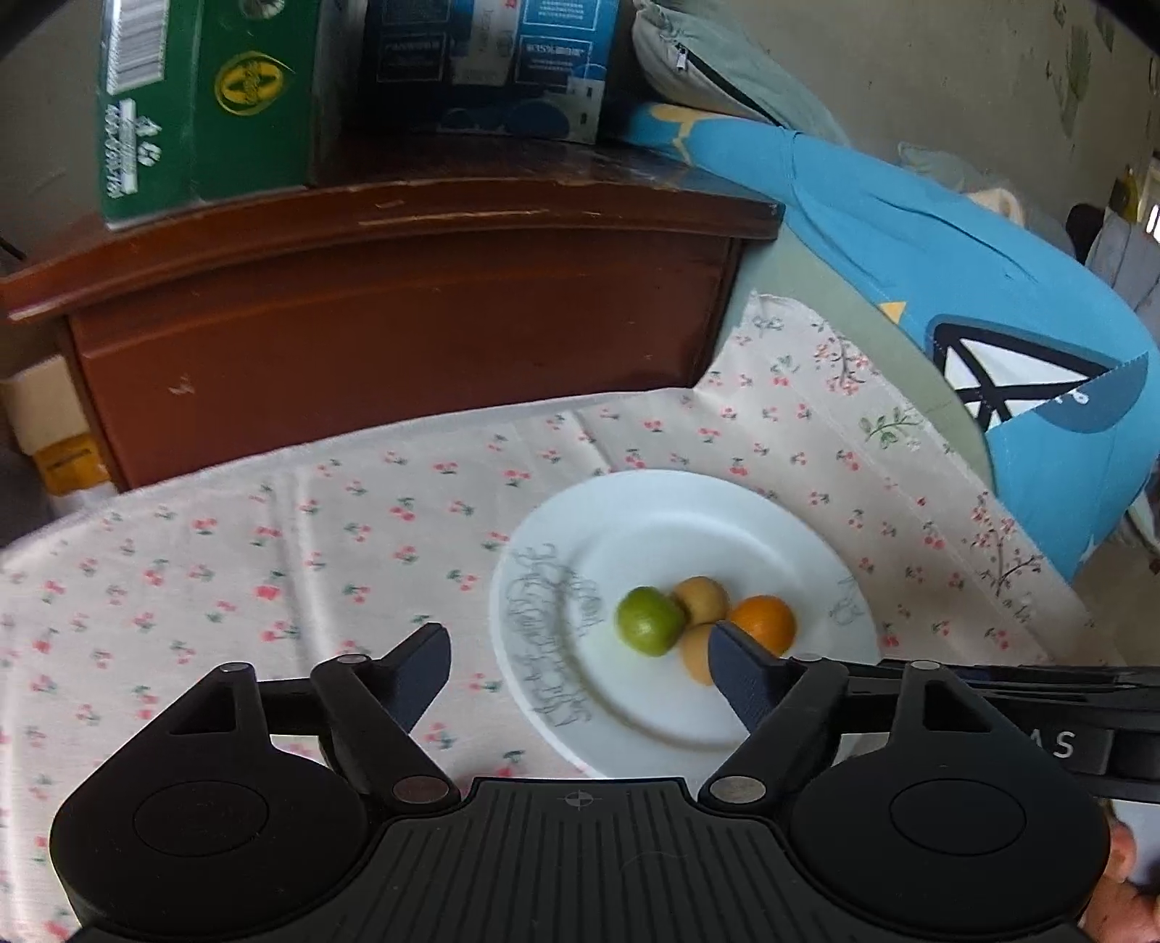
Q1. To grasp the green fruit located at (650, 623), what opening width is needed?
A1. 1.2 in.

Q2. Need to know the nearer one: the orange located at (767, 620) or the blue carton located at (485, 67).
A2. The orange.

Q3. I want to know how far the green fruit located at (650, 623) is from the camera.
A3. 9.2 in.

